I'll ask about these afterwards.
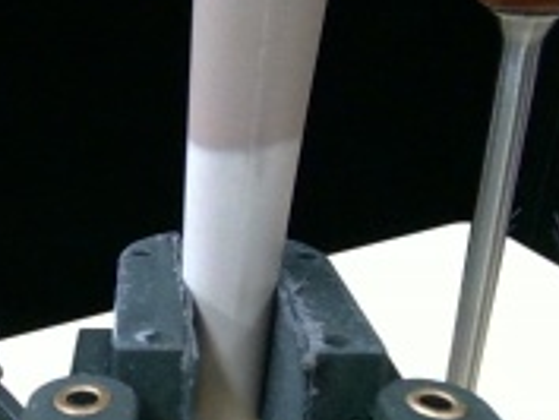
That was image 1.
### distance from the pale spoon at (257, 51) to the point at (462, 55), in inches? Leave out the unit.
53.0

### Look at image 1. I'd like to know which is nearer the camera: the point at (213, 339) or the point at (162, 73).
point at (213, 339)

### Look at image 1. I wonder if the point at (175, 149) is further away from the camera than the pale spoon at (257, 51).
Yes.

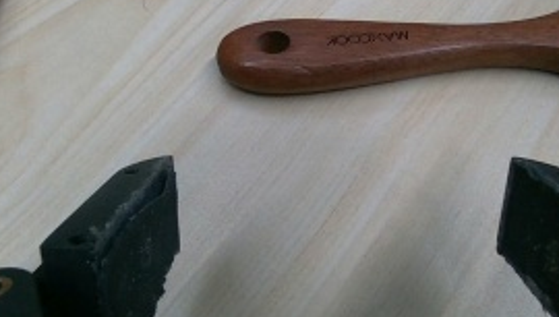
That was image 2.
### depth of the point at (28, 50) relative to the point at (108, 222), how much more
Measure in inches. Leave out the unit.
3.3

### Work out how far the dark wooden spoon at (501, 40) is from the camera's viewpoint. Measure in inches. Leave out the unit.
5.4

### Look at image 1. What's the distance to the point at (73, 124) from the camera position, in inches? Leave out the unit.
41.2

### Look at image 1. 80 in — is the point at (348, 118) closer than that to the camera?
Yes.

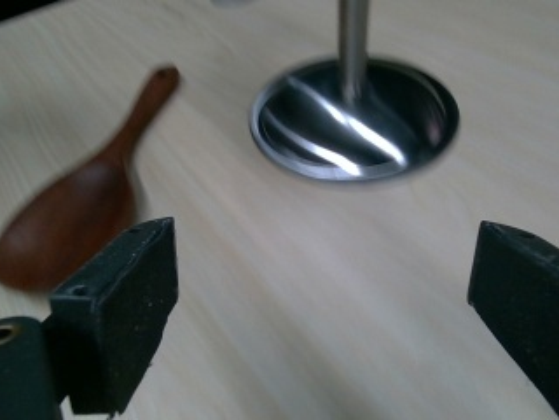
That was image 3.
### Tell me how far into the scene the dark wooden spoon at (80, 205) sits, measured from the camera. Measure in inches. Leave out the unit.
9.1

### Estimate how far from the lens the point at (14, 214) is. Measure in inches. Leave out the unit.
9.0

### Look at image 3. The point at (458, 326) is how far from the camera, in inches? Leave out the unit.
6.8

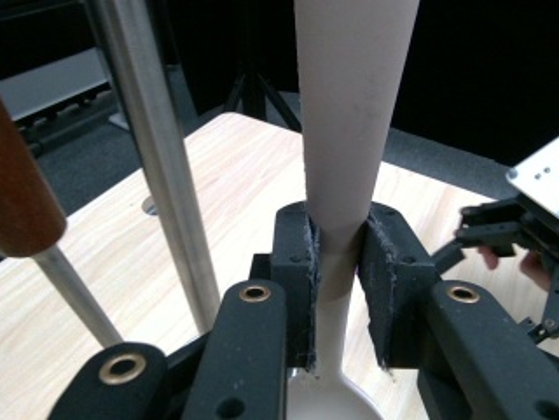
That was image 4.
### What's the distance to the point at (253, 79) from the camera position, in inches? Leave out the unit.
66.9

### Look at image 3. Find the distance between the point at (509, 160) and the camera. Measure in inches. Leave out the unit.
9.1

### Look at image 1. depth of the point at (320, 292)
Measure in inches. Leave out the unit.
3.5

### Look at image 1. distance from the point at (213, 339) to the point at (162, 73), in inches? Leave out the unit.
41.0

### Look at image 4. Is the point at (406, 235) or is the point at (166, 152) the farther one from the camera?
point at (166, 152)

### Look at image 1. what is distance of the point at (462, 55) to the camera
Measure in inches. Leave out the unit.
53.2

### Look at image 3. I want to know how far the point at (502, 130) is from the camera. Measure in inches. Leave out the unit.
9.8

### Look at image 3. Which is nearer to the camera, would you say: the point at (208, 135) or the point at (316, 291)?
point at (316, 291)

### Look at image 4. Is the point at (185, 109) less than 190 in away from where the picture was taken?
Yes.

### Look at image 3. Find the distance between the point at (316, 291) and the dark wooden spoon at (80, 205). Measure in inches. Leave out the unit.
6.0

